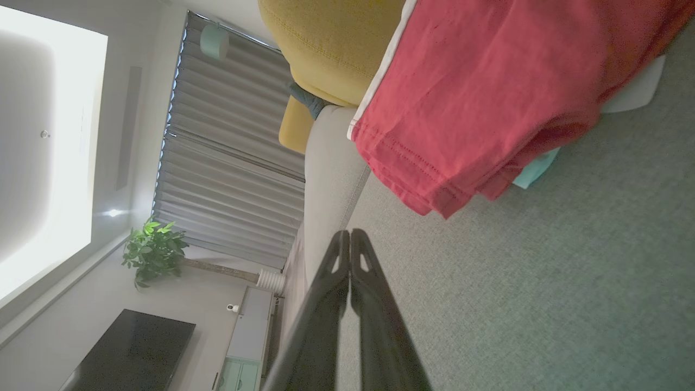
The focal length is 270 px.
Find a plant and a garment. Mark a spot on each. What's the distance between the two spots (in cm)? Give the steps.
Plant: at (155, 250), depth ≈ 314.2 cm
Garment: at (488, 92), depth ≈ 13.5 cm
Offset across the image ≈ 241.5 cm
Depth offset = 314.2 - 13.5 = 300.7 cm
Distance = sqrt(offset across the image^2 + depth offset^2) = sqrt(241.5^2 + 300.7^2) = 385.7 cm
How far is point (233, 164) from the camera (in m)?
3.740
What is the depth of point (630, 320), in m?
0.101
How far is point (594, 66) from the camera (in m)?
0.104
